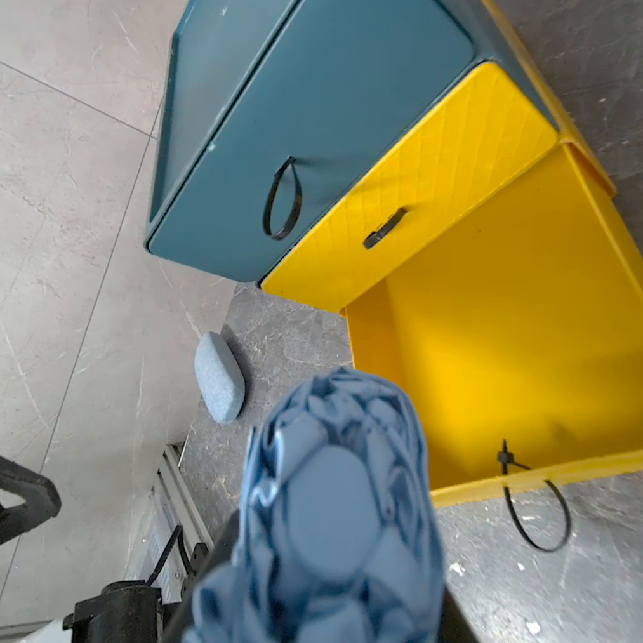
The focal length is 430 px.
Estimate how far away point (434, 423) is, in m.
0.325
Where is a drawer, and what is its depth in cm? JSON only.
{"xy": [368, 53], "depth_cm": 16.8}
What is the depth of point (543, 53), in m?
0.334
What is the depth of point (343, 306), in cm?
32.2
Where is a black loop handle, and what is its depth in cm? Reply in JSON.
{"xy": [292, 219], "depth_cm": 19.2}
